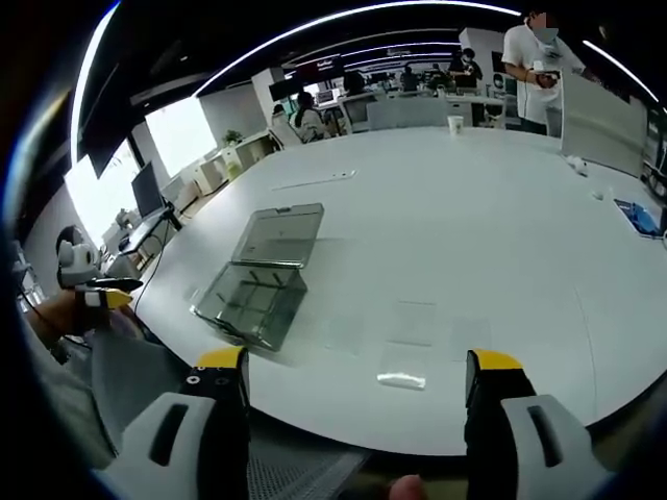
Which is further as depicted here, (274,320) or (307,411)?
(274,320)

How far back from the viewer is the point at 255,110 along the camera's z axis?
511.0cm

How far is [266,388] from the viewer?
219 mm

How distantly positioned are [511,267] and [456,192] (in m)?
0.232

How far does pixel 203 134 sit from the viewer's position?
3.847 metres

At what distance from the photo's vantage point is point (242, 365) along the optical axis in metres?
0.088

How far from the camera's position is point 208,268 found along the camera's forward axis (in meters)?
0.450

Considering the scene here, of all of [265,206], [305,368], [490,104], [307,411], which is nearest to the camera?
[307,411]

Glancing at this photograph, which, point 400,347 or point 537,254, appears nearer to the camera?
point 400,347

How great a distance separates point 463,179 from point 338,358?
47.8 centimetres

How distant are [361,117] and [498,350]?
7.025 ft

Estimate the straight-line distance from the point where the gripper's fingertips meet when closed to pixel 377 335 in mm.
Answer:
127

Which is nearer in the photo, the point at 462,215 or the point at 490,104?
the point at 462,215

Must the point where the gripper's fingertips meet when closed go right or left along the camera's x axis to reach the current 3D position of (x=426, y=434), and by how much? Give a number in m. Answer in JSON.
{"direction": "right", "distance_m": 0.061}

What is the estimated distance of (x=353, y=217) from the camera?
17.49 inches

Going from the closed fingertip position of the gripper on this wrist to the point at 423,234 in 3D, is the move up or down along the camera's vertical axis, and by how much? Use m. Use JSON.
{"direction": "up", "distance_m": 0.089}

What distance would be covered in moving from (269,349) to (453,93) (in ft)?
12.283

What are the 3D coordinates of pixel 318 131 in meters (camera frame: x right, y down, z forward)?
(-0.347, -1.332, 2.097)

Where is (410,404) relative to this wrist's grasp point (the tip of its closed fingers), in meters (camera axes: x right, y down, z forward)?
(0.048, 0.094, 0.049)

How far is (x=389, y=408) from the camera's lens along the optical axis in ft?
0.585

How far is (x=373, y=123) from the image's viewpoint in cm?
103.8

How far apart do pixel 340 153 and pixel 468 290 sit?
758mm

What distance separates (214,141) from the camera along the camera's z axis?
13.599ft

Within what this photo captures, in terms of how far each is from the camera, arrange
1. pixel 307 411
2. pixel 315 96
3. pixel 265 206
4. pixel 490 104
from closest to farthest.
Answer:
pixel 307 411, pixel 265 206, pixel 490 104, pixel 315 96

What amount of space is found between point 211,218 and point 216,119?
5.552m

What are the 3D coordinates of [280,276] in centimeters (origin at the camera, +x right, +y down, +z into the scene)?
(-10.7, 3.4, 32.6)

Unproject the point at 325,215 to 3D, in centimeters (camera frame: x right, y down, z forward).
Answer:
(-5.5, -8.8, 48.0)
